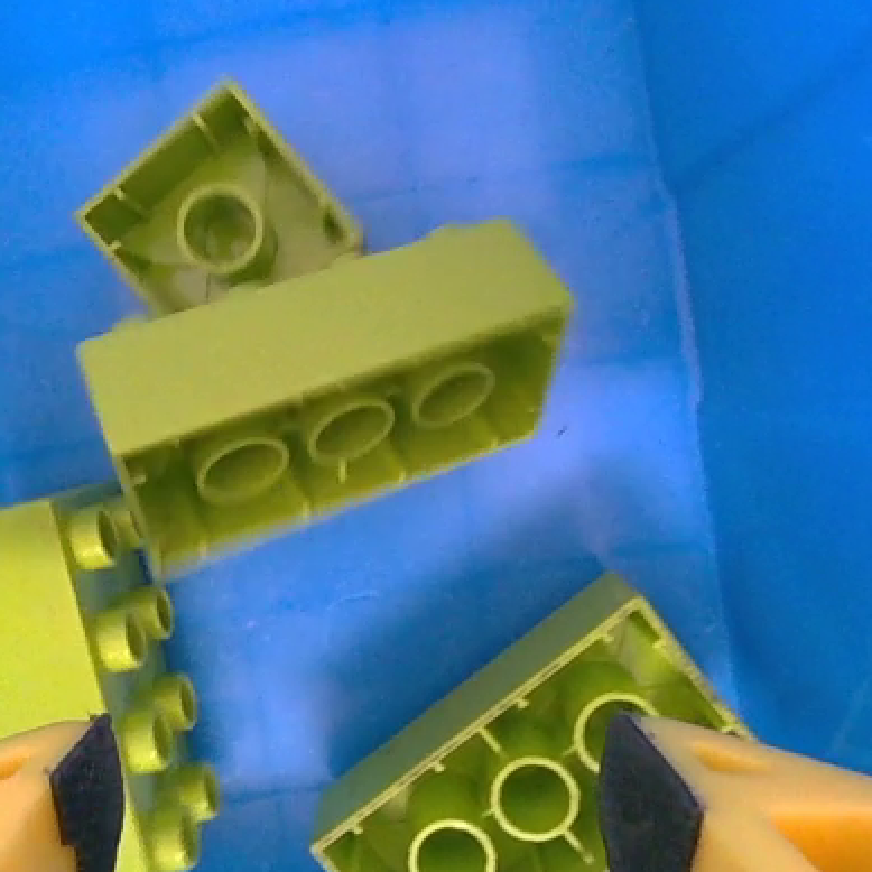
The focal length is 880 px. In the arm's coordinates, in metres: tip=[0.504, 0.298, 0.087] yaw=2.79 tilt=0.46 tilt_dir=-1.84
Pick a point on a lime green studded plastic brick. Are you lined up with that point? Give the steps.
Lime green studded plastic brick: at (460, 839)
Where the gripper would land: (369, 633)
Error right in the image ≈ 0.014 m
Error up in the image ≈ -0.030 m
Image right, in the arm's axes = (cos(yaw), sin(yaw)) = (cos(2.79), sin(2.79)) = (-0.939, 0.344)
Image up, in the arm's axes = (-sin(yaw), cos(yaw)) = (-0.344, -0.939)
Move = error right · image right + error up · image up = 0.014 · (-0.939, 0.344) + (-0.030) · (-0.344, -0.939) = (-0.003, 0.033) m
New position = tip + move = (0.504, 0.298) + (-0.003, 0.033) = (0.501, 0.331) m
Length of the move = √((-0.003)² + 0.033²) = 0.033 m
Lined up (within 0.02 m)? 0.033 ≥ 0.02, so no
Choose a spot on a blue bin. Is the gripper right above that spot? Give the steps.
Blue bin: at (770, 117)
Where the gripper would land: (369, 633)
Error right in the image ≈ 0.053 m
Error up in the image ≈ 0.075 m
Image right, in the arm's axes = (cos(yaw), sin(yaw)) = (cos(2.79), sin(2.79)) = (-0.939, 0.344)
Image up, in the arm's axes = (-sin(yaw), cos(yaw)) = (-0.344, -0.939)
Move = error right · image right + error up · image up = 0.053 · (-0.939, 0.344) + 0.075 · (-0.344, -0.939) = (-0.076, -0.052) m
New position = tip + move = (0.504, 0.298) + (-0.076, -0.052) = (0.428, 0.246) m
Length of the move = √((-0.076)² + (-0.052)²) = 0.092 m
Lined up (within 0.02 m)? 0.092 ≥ 0.02, so no
